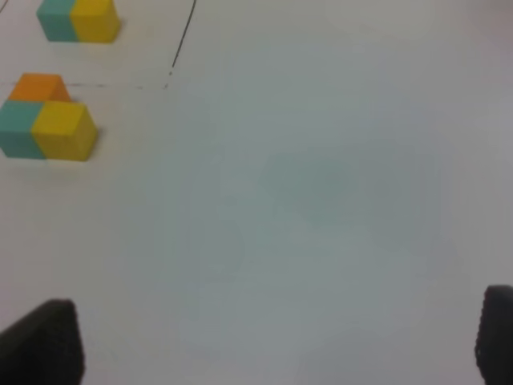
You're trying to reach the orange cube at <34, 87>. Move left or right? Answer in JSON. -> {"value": "left"}
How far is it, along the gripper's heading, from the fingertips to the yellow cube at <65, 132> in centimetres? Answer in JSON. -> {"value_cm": 32.3}
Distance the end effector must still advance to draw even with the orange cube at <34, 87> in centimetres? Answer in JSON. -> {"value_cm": 37.5}
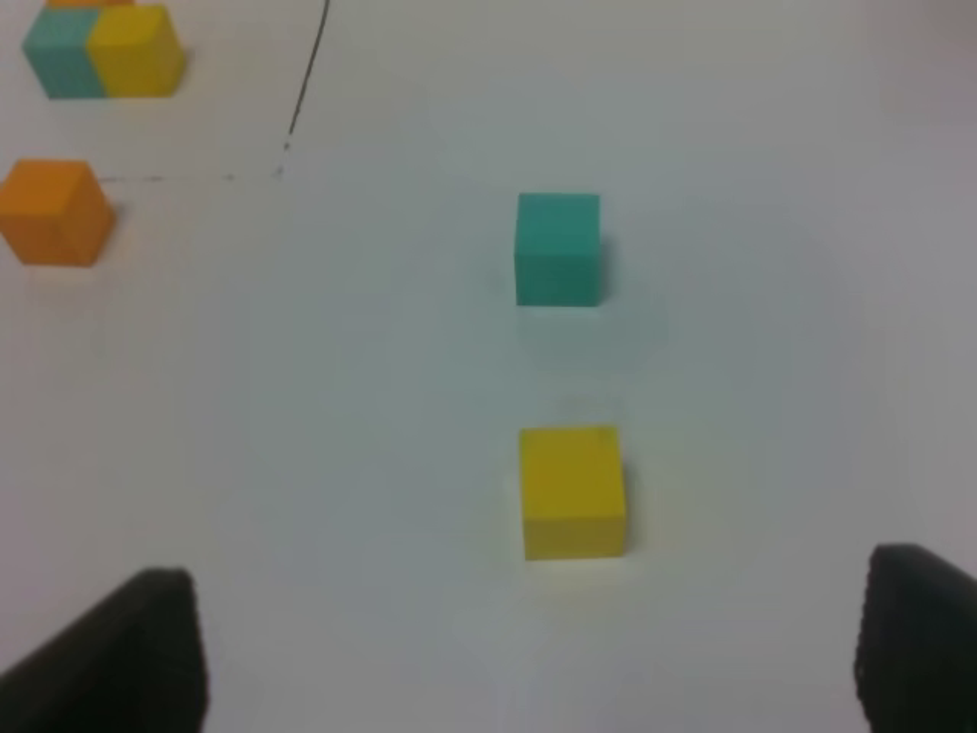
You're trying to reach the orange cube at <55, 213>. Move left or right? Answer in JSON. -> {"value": "left"}
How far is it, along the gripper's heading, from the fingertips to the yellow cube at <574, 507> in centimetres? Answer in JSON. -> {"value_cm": 20.6}
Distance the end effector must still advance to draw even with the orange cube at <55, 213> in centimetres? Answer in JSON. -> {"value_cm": 35.3}
